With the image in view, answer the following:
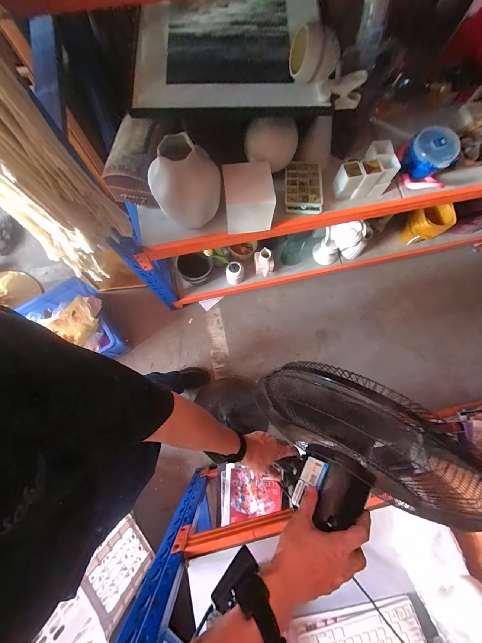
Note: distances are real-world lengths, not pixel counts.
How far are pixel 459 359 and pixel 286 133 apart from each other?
4.541 ft

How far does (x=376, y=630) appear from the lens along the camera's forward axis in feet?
1.862

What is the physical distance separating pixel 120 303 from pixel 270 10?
1248mm

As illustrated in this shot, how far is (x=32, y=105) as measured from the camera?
338mm

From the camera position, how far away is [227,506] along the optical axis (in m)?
1.034

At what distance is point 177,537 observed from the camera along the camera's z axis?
680 millimetres

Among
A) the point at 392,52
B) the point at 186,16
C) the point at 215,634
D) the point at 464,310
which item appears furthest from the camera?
the point at 464,310

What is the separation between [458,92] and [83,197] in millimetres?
1233

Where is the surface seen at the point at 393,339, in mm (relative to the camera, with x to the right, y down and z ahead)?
(813, 98, 1334)

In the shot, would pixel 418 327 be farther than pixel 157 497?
Yes

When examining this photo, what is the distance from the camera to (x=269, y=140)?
69.5 cm

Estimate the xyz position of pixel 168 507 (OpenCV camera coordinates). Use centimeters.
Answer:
(-34.3, 87.6, 117.8)

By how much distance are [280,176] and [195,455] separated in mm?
1286

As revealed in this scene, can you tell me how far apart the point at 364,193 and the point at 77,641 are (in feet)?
5.571

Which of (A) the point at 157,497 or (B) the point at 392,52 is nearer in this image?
(B) the point at 392,52

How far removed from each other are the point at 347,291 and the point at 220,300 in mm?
711

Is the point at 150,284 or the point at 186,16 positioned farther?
the point at 150,284

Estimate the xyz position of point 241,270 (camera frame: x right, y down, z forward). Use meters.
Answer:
(0.001, -0.252, 1.242)

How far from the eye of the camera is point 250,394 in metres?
1.272

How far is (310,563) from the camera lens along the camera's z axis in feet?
1.084

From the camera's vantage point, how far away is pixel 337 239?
1193 mm

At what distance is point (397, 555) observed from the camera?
624 millimetres

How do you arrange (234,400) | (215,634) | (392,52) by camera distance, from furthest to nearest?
(234,400), (392,52), (215,634)
